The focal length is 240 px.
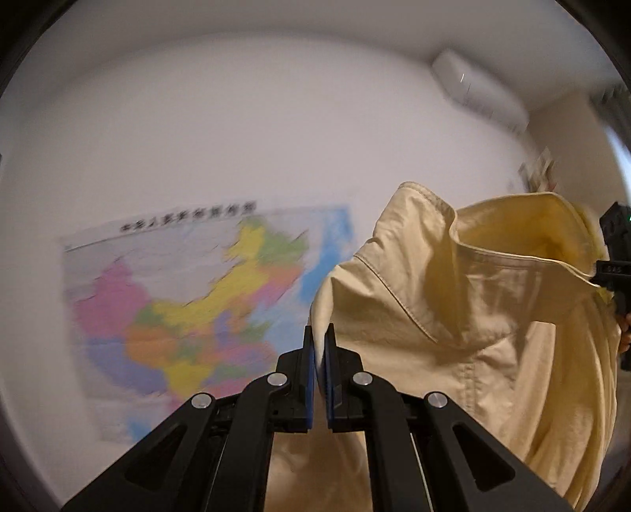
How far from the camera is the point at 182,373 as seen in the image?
18.14 inches

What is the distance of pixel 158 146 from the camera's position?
479 mm

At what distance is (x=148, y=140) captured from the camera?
47.0 cm

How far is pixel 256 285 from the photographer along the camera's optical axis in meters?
0.526

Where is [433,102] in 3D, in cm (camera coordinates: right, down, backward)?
(55.0, -77.8, -83.7)

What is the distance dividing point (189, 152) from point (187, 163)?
1.36 inches

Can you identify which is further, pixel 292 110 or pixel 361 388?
pixel 292 110

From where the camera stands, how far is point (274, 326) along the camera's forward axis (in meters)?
0.532

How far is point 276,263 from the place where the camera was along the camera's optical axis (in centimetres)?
54.4

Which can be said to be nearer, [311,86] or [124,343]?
[124,343]

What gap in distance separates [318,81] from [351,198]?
0.477m

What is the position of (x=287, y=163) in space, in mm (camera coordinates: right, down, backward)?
(-73, -275, -586)

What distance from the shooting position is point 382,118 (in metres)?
0.714

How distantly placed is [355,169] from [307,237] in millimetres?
258

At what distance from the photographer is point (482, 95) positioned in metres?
0.841

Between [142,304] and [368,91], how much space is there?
39.07 inches

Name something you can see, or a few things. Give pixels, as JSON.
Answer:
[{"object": "cream shirt", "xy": [473, 335]}]
